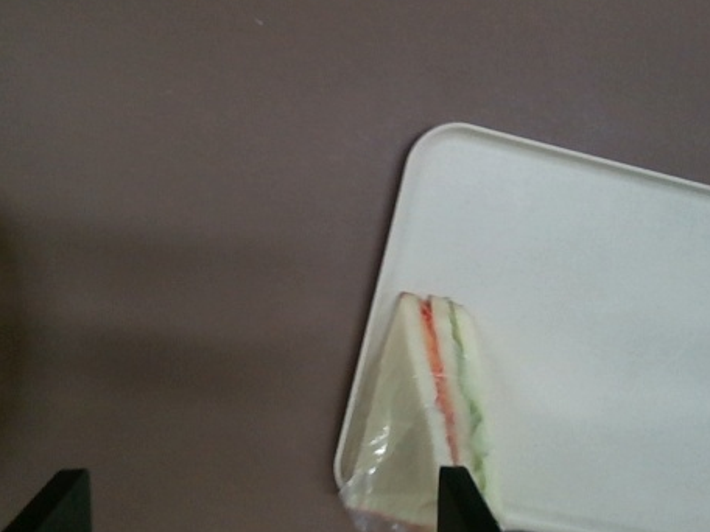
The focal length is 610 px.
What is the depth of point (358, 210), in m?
0.391
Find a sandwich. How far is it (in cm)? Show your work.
Position in the image: (424, 423)
Endpoints: (414, 525), (453, 301)
Span in pixels = sqrt((453 - 414)^2 + (525 - 301)^2) = 227 px
Actual span: about 13.6 cm
Depth = focal length * actual span / span in pixels = 610 * 13.6 / 227 = 36.5 cm
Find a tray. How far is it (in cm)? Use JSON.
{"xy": [659, 315], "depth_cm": 41.1}
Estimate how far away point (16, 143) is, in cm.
37.3
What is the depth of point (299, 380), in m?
0.394
